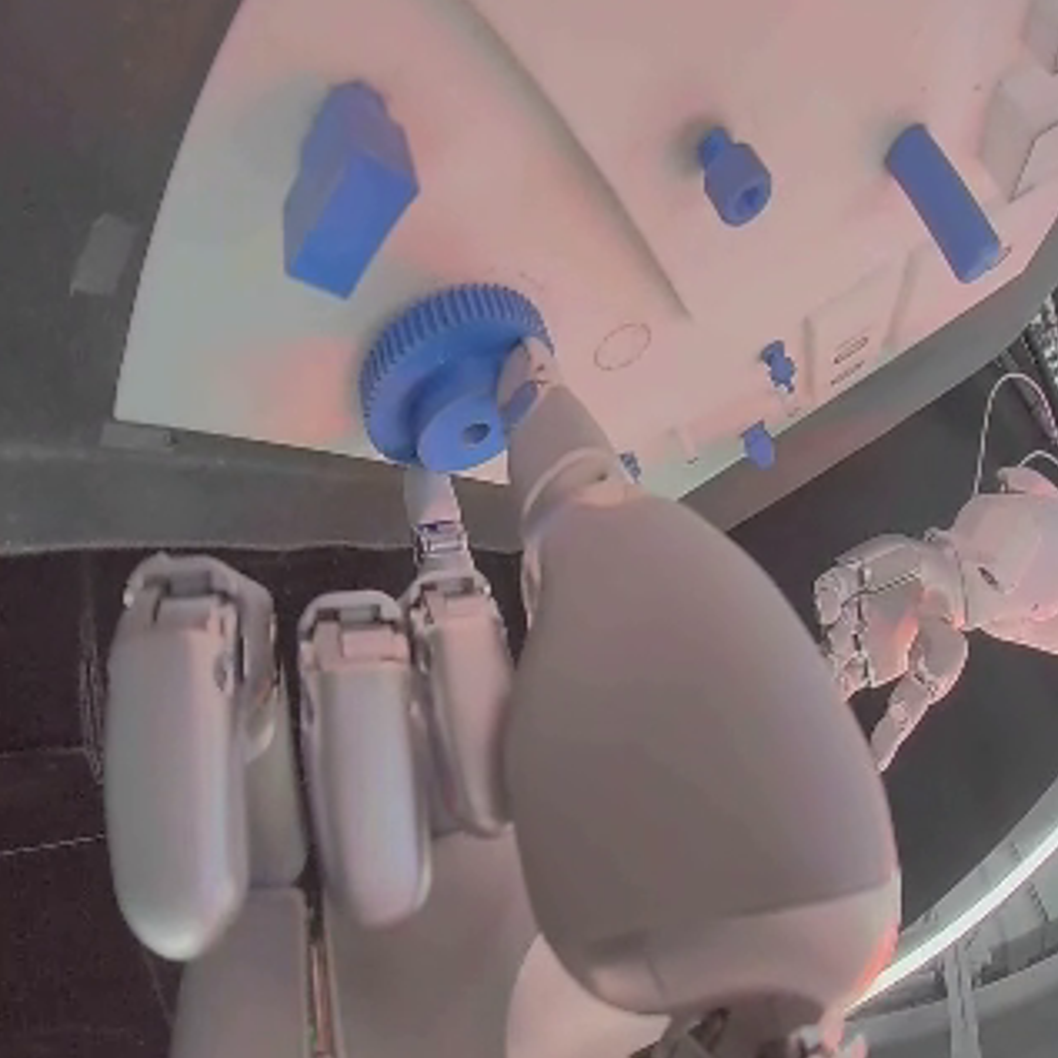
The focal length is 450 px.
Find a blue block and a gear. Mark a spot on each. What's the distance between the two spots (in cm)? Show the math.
Blue block: pixel (345, 185), depth ≈ 5.2 cm
Gear: pixel (448, 378), depth ≈ 11.5 cm
Gap across the image ≈ 0.5 cm
Depth gap = 11.5 - 5.2 = 6.3 cm
Straight-line distance = sqrt(gap across the image^2 + depth gap^2) = sqrt(0.5^2 + 6.3^2) = 6.3 cm
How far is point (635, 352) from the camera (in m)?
0.173
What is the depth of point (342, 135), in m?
0.052
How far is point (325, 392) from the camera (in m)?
0.125
